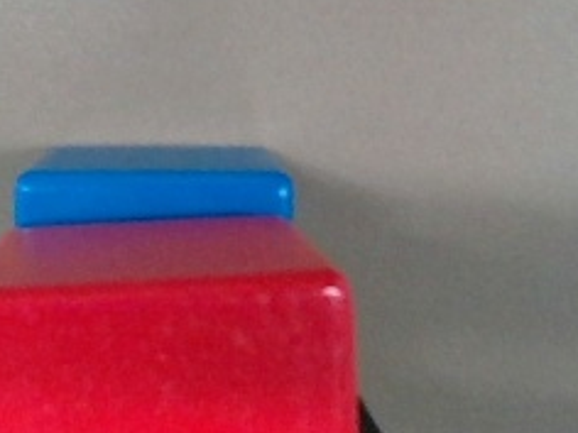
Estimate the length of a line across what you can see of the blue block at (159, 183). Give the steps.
Physical size ≈ 4.9 cm
Opposite edges: (14, 189), (291, 179)
Size in the image = √((291 − 14)² + (189 − 179)²) = 277 px
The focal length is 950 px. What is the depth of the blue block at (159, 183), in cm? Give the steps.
Distance = focal length × physical size ÷ size in the image = 950 × 4.9 ÷ 277 = 16.8 cm
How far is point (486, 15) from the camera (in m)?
0.218
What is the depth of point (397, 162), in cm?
21.9
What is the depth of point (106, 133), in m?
0.215
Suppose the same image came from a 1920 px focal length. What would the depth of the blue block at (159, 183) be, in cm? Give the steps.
Distance = focal length × physical size ÷ size in the image = 1920 × 4.9 ÷ 277 = 34.0 cm
